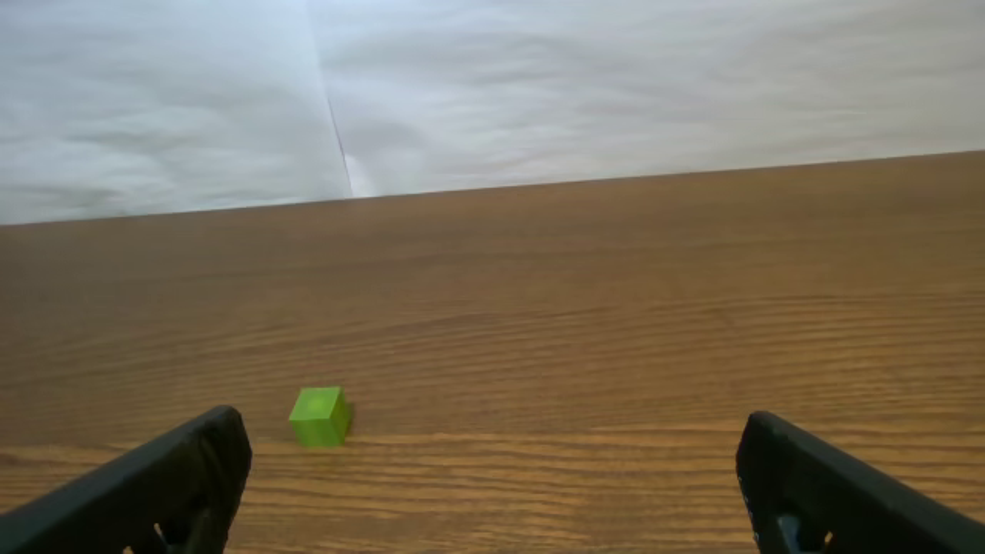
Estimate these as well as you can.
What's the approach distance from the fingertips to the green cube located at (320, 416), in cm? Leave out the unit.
13.4
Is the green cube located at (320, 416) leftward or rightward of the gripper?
left
